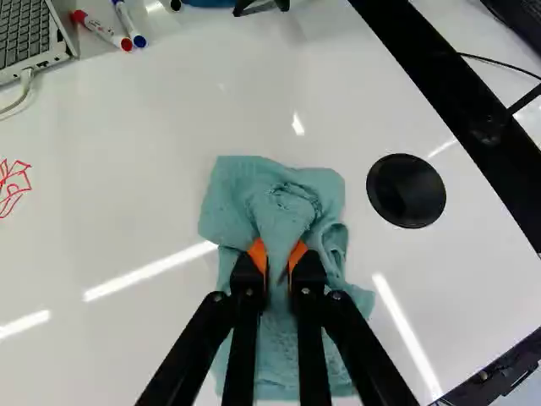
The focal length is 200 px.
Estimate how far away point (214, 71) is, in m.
0.268
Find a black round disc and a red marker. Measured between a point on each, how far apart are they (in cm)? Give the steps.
Black round disc: at (407, 190), depth ≈ 22.9 cm
Red marker: at (101, 30), depth ≈ 27.1 cm
Offset across the image ≈ 45.9 cm
Depth offset = 27.1 - 22.9 = 4.2 cm
Distance = sqrt(offset across the image^2 + depth offset^2) = sqrt(45.9^2 + 4.2^2) = 46.1 cm
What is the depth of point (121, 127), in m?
0.246
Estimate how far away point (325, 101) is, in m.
0.259
